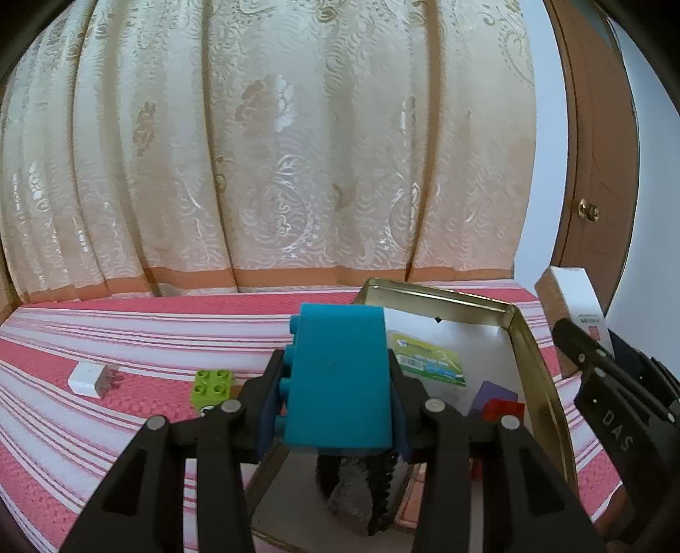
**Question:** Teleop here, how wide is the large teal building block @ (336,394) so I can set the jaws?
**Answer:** 3.8 centimetres

